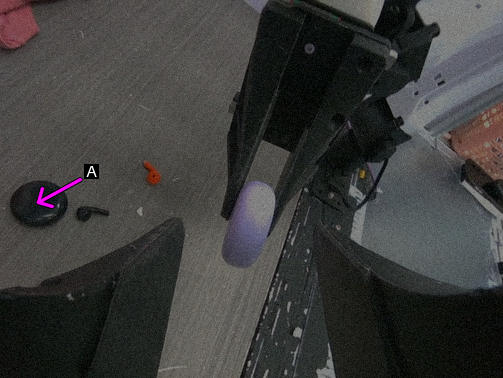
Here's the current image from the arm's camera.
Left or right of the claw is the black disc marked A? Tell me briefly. Should be left.
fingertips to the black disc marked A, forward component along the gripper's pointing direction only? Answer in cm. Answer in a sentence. It's 10.0 centimeters.
